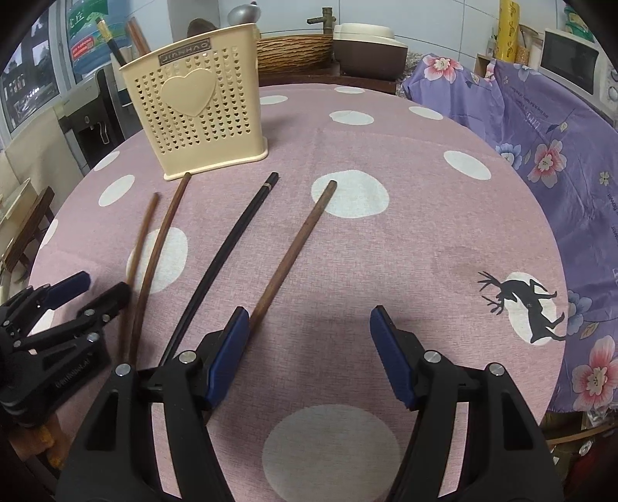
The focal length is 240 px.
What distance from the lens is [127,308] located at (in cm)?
13.9

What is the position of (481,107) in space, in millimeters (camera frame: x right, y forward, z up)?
(550, 503, 454)

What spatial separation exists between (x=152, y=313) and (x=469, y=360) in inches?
8.41

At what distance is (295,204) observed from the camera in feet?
0.655

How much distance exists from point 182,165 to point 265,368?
0.234m

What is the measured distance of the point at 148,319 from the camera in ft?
0.442

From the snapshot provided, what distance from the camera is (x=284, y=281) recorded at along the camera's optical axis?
0.503 feet

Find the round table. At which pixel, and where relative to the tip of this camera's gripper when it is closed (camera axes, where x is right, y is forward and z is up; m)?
(425, 216), offset (0.098, 0.057, 0.065)

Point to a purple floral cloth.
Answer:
(548,128)

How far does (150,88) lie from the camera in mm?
150

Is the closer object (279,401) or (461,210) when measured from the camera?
(279,401)

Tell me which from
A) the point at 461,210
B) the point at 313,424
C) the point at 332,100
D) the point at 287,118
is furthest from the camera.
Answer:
the point at 332,100

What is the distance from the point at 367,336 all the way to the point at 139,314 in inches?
6.16

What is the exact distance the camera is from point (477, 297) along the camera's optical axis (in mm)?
136

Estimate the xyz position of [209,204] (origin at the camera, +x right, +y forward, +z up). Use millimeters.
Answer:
(-94, 207, 43)

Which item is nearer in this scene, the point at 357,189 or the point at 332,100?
the point at 357,189

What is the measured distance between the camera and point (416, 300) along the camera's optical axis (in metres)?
0.140

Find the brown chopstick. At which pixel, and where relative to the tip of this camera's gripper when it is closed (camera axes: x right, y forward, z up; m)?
[293,247], offset (-0.012, 0.041, 0.038)

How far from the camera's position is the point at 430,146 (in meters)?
0.270

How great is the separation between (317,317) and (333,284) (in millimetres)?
25
